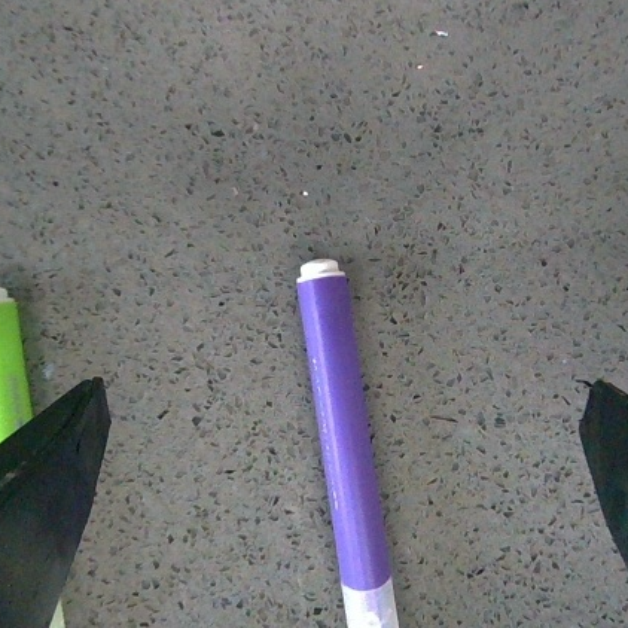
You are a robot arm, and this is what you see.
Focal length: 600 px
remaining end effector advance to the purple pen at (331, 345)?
Around 6.6 centimeters.
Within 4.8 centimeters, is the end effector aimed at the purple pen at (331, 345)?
Yes.
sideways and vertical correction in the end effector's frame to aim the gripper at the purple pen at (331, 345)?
Right: 0.5 centimeters and down: 3.6 centimeters.
